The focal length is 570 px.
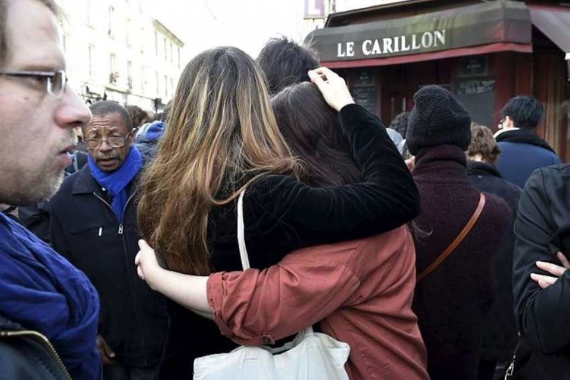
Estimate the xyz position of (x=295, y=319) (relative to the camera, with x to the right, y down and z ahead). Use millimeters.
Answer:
(30, 373, 1641)

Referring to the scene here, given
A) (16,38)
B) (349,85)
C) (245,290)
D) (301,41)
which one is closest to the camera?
(16,38)

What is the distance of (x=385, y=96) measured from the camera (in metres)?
9.70

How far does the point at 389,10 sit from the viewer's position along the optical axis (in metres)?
8.95

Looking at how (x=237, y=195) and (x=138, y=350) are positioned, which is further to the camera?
(x=138, y=350)

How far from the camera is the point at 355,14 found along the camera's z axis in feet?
31.0

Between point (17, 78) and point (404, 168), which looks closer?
point (17, 78)

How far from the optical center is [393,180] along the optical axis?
1751 millimetres

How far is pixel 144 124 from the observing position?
5.94 meters

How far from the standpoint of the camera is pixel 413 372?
1819 millimetres

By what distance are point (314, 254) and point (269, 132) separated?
1.38ft

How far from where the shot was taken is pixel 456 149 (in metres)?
2.80

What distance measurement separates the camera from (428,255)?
2.70 m

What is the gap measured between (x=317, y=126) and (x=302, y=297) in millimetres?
595

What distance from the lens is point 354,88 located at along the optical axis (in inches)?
387

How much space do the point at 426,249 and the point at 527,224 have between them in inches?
23.8

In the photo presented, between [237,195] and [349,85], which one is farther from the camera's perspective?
[349,85]

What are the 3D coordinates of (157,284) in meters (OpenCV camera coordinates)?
(-0.42, 0.31, 1.86)

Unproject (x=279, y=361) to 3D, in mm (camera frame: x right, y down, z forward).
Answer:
(-17, 507, 1681)

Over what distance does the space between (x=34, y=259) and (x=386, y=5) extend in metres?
8.40

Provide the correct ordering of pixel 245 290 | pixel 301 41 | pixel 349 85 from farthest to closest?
pixel 349 85, pixel 301 41, pixel 245 290

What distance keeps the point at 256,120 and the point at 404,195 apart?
522 millimetres

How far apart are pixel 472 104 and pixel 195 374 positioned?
739cm
